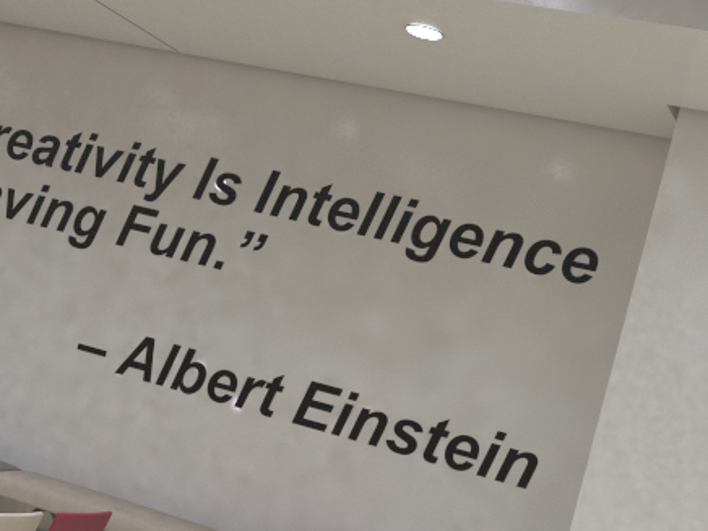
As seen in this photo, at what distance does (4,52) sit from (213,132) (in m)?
1.82

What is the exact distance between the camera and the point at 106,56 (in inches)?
394

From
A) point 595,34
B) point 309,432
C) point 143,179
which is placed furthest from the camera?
point 143,179

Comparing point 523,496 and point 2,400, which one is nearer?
point 523,496

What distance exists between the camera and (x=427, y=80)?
28.2ft

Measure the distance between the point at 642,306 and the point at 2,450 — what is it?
4.65 metres

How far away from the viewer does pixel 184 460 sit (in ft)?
30.7

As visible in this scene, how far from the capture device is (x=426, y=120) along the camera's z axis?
9117 millimetres

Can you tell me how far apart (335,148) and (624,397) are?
2723 millimetres

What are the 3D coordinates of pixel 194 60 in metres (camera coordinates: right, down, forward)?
(-1.08, -1.37, 9.76)

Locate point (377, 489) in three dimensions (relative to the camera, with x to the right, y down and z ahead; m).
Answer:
(0.15, 1.39, 8.86)

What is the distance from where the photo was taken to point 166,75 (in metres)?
9.82

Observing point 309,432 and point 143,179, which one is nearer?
point 309,432

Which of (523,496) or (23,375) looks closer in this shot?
(523,496)

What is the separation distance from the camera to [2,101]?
33.7 ft

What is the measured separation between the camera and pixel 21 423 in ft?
32.2

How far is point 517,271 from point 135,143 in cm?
283

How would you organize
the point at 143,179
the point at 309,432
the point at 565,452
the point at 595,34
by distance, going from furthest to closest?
the point at 143,179 > the point at 309,432 > the point at 565,452 > the point at 595,34

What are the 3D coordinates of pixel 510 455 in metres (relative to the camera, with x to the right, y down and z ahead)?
(0.94, 1.14, 8.60)

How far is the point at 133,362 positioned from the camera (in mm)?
9584

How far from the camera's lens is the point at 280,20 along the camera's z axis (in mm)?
7995

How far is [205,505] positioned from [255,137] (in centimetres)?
243

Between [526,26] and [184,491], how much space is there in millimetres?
4060
